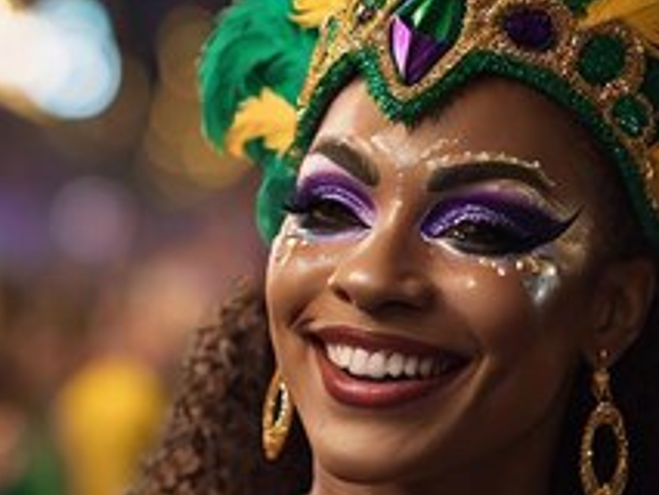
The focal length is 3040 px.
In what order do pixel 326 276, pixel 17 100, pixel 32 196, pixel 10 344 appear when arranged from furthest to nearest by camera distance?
pixel 32 196, pixel 17 100, pixel 10 344, pixel 326 276

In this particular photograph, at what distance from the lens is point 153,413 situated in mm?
11170

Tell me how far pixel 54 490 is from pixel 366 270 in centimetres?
587

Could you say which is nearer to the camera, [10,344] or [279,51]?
[279,51]

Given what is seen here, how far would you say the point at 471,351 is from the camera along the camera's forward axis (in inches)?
121

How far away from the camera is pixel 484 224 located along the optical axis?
3089 mm

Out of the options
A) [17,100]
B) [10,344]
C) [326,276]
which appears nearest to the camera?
[326,276]

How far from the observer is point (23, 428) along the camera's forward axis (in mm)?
8712

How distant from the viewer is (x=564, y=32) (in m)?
3.15

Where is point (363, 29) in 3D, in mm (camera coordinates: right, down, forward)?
(35, -227, 3183)

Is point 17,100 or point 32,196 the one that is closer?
point 17,100

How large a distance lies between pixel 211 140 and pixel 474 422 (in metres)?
0.60

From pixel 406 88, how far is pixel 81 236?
229 feet

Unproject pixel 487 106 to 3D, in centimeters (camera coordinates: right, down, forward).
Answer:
(16, -14, 313)

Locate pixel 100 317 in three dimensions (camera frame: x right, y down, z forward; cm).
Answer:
(-148, 45, 1959)

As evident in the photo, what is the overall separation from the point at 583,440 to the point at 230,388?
1.64ft

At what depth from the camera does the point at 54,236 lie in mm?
76191

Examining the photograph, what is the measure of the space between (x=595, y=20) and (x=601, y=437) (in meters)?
0.53

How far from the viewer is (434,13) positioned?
3.14 meters

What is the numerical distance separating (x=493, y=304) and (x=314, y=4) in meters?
0.43

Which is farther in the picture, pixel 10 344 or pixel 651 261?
pixel 10 344

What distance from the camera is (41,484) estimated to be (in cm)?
869

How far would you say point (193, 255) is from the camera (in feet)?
216
